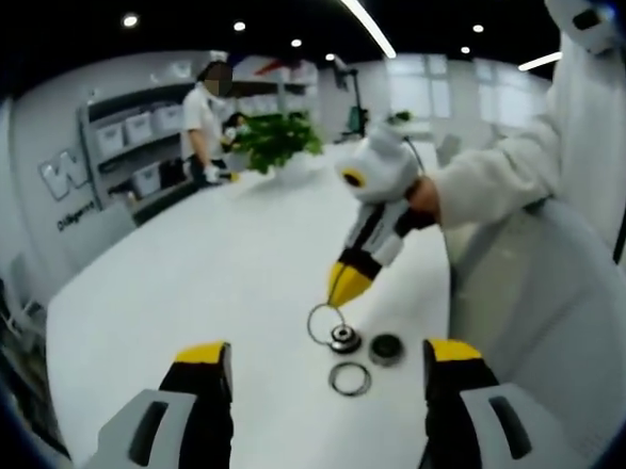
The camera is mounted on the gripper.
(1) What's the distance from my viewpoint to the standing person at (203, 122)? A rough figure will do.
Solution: Depth: 46 inches.
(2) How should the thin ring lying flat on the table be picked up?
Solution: It should be grasped gently by its rim with the fingertips closed lightly, so that it is not bent.
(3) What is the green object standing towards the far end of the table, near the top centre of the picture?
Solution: It is a leafy green plant.
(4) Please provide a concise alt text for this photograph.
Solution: A hand-held gripper with a yellow tip works with small metal parts on a white table in a bright room.
